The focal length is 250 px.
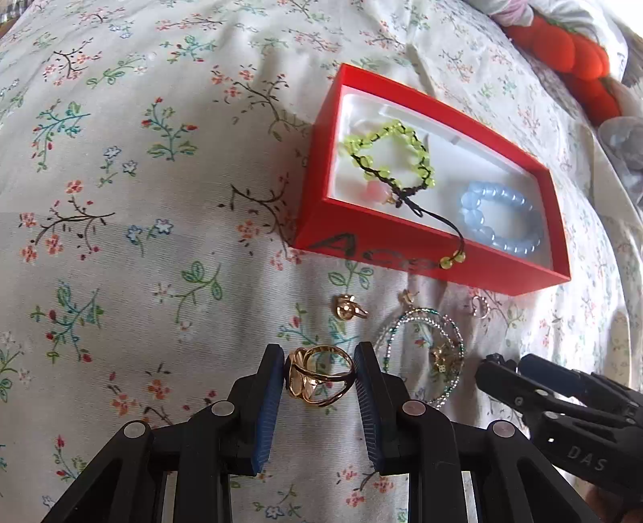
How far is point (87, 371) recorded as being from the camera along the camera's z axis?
9.9 centimetres

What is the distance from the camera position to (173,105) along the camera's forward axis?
146mm

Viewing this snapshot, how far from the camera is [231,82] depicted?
0.16 metres

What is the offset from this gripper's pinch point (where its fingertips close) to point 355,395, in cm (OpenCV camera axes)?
(1.8, 3.1, 1.6)

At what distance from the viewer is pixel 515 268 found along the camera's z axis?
0.473 feet

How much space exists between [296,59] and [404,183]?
142mm

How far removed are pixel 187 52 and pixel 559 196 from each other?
0.43 m

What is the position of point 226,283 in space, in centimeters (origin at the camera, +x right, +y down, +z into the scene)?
(-4.7, 0.6, 13.8)

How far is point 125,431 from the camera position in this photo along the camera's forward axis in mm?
60

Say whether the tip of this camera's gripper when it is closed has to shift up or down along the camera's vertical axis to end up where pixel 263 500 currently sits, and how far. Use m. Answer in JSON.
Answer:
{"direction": "down", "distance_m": 0.077}

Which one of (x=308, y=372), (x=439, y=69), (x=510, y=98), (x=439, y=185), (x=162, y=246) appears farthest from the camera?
(x=510, y=98)

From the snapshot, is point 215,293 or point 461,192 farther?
point 461,192

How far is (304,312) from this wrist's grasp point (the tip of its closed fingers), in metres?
0.03

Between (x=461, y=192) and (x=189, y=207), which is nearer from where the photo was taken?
(x=189, y=207)

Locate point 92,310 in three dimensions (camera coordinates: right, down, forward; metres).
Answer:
(-0.109, 0.019, 0.107)

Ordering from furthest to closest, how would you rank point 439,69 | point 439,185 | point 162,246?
point 439,69, point 439,185, point 162,246

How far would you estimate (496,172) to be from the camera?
17.3 centimetres

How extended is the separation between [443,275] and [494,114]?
27.8 centimetres

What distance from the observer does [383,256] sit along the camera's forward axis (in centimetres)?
15.6

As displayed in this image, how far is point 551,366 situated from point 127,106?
1.121 feet

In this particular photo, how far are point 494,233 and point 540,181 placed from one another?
0.299ft

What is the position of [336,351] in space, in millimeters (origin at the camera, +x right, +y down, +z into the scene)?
(7, 40, 145)

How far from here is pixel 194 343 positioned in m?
0.13

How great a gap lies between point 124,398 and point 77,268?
6.6 cm

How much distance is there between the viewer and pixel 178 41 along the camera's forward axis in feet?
0.52

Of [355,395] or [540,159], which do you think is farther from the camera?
[540,159]

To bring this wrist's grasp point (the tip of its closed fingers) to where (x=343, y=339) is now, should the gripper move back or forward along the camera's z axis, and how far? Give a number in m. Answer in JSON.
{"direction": "forward", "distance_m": 0.023}
